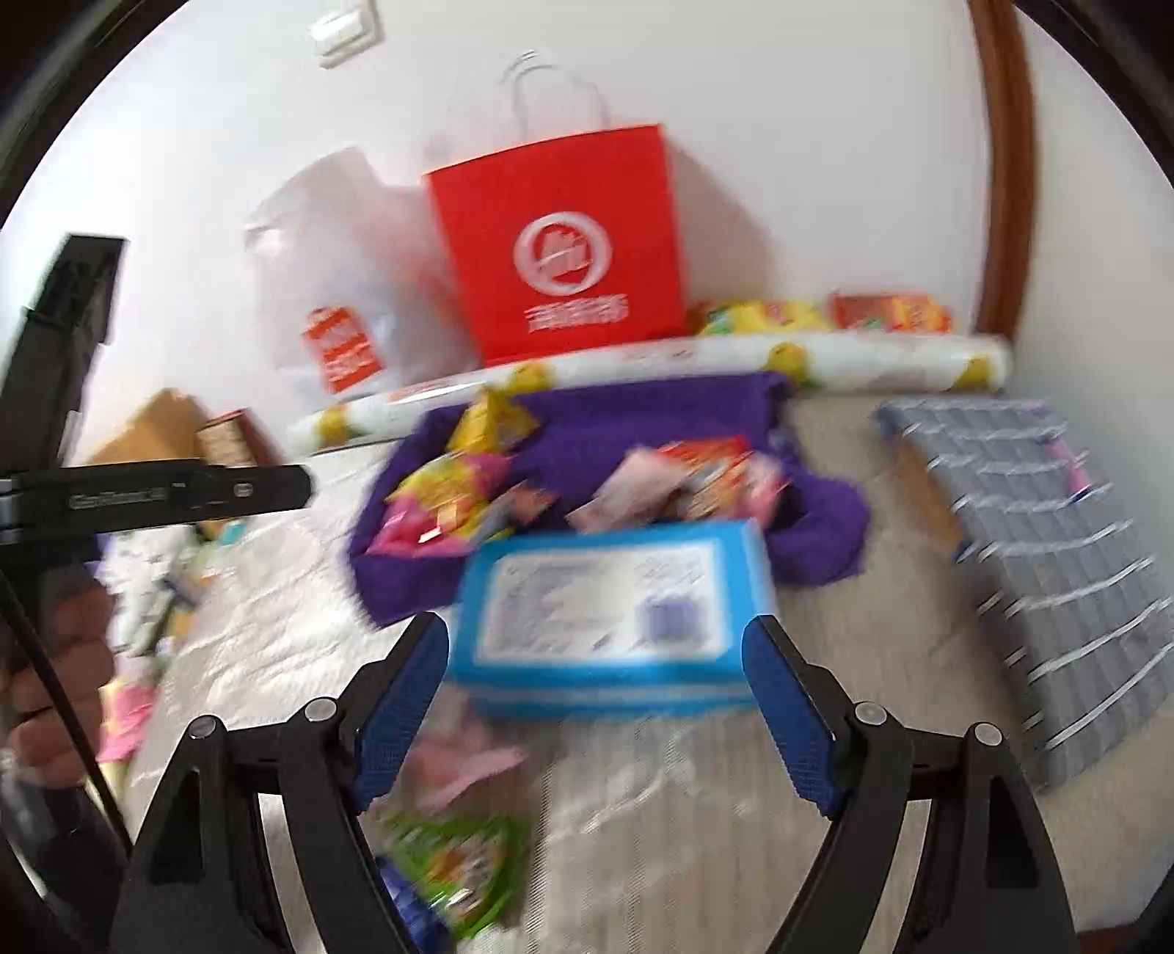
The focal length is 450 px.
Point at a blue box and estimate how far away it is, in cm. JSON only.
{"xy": [613, 613], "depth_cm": 20.2}
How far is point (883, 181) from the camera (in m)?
0.357
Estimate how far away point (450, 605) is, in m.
0.292
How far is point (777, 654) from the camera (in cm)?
9.2
